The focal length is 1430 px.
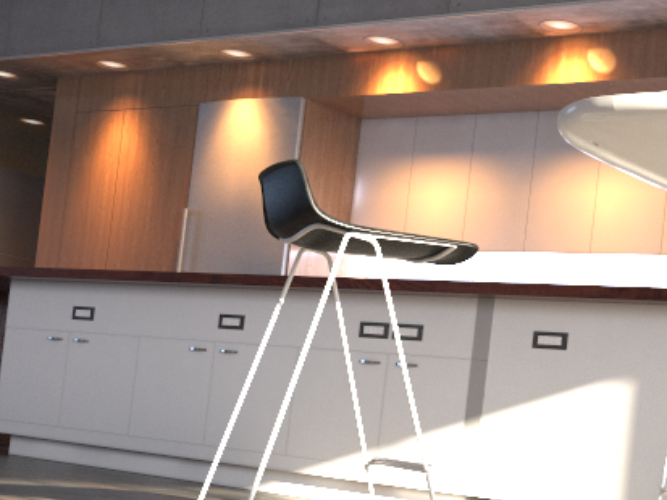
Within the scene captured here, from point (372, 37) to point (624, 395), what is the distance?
420cm

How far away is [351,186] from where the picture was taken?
9.92 meters

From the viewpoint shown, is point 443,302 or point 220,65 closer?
point 443,302

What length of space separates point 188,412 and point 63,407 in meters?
0.88

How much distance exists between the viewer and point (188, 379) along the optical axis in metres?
6.83

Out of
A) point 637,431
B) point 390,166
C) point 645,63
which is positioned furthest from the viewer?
point 390,166

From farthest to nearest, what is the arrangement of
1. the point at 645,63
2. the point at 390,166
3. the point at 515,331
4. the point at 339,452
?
the point at 390,166 → the point at 645,63 → the point at 339,452 → the point at 515,331

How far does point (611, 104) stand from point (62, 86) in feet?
30.3

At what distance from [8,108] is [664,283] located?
6350 mm

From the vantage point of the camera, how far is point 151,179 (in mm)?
10467

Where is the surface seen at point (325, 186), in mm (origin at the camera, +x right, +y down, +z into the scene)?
(-46, -419, 9725)

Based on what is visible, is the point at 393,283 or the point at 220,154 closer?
the point at 393,283

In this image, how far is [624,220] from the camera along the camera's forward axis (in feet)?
27.8

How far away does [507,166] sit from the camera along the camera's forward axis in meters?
9.11

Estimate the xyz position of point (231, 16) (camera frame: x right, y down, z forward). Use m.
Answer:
(-0.63, -1.47, 9.46)

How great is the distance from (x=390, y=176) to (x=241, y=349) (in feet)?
11.0

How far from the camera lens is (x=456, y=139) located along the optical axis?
9.42 metres

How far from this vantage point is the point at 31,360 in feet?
24.9

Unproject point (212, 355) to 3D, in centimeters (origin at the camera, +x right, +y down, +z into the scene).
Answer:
(-56, 49, 674)

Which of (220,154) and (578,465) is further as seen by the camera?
(220,154)

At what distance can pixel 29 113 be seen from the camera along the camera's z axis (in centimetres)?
1274

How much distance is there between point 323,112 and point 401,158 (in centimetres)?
59

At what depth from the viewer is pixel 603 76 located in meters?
8.11
